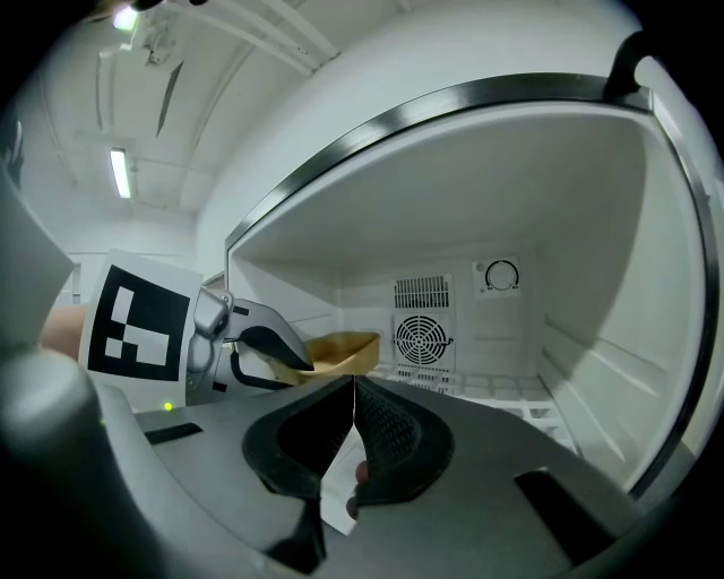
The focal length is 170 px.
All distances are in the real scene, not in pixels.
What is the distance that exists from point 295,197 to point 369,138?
62mm

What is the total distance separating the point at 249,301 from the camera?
5.82 inches

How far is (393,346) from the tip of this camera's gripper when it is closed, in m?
0.197

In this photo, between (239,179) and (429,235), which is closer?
(429,235)

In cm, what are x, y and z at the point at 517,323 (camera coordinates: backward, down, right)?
(-18.1, 4.6, 21.0)

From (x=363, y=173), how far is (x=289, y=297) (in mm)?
237

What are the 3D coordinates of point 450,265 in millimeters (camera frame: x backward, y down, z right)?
(-236, -36, 133)

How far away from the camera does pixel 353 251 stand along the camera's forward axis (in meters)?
0.231

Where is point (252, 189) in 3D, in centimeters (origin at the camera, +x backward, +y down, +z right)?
(-102.5, -73.6, -79.6)

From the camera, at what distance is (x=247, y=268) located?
8.42 inches

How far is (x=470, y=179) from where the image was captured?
0.077 m

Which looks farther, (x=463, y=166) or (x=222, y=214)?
(x=222, y=214)

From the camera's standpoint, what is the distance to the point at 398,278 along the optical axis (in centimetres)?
28.4

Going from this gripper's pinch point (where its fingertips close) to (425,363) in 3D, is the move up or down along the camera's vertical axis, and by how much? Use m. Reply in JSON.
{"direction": "down", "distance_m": 0.065}

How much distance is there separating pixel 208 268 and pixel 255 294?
7.941 ft

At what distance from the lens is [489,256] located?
0.666 ft

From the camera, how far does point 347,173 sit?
8.1 cm

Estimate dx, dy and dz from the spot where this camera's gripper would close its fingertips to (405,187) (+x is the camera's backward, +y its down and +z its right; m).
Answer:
(0.016, -0.114, 0.033)

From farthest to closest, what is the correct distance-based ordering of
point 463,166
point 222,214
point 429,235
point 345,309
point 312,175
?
point 222,214 > point 345,309 > point 429,235 > point 312,175 > point 463,166

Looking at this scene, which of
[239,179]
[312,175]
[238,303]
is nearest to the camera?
[312,175]

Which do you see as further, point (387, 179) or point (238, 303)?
point (238, 303)

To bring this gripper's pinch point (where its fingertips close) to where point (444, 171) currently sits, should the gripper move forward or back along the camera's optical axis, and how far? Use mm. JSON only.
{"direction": "back", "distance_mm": 33}

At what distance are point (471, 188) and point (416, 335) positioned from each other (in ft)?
0.729

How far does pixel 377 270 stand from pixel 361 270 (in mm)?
35

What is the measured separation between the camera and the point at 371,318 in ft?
1.034

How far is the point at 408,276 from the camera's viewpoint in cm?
27.5

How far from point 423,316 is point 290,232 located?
220 millimetres
